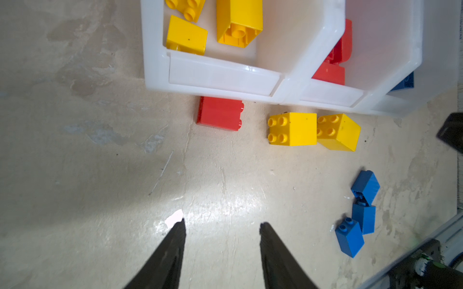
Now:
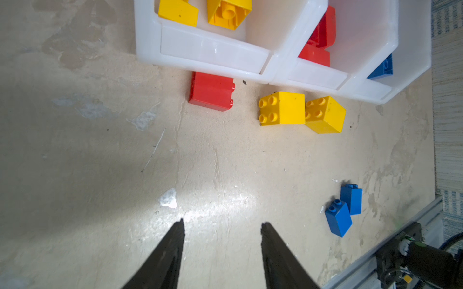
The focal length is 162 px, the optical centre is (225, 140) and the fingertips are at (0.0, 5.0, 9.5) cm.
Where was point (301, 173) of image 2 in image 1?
[310, 191]
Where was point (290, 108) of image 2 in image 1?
[301, 128]
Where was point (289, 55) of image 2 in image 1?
[301, 77]
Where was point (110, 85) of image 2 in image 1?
[119, 110]
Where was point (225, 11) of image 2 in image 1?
[235, 31]
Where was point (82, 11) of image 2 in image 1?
[93, 38]
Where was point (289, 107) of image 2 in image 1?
[300, 128]
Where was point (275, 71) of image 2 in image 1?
[286, 93]
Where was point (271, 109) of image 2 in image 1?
[280, 130]
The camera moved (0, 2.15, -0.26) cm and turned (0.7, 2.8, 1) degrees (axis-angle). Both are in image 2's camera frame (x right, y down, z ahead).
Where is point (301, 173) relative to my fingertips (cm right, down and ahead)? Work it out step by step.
Same point in image 1: (310, 191)
Lens distortion: small, but non-square pixels can throw off triangulation
Depth ~ 21.9 cm
Right of the camera ~ 10.2 cm
Down from the camera ~ 4.1 cm
From the fingertips = (right, down, depth) - fingertips = (10.2, 4.1, 21.9) - (0.0, 5.0, 9.5) = (10.2, -0.9, 12.4) cm
Is that point where the fingertips would close? no
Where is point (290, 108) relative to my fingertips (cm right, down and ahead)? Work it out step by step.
Same point in image 1: (301, 128)
Lens distortion: small
With the camera's turn undone = (301, 128) rotated by (-0.7, -2.8, -1) degrees = (291, 129)
Parallax in y = 129 - 108 = 21 px
Pixels from centre = 129 - 140 = -11 px
Depth = (focal length * move down - pixels from centre * move ahead) / parallax = (162 * 2.15 - (-11) * (-0.26)) / 21 = (348.3 - 2.86) / 21 = 345.44 / 21 = 16.4 cm
Right of the camera ~ 6.5 cm
Down from the camera ~ -3.1 cm
From the fingertips = (right, down, depth) - fingertips = (6.5, -3.1, 16.4) - (0.0, 5.0, 9.5) = (6.5, -8.1, 6.9) cm
Is that point where the fingertips would close? no
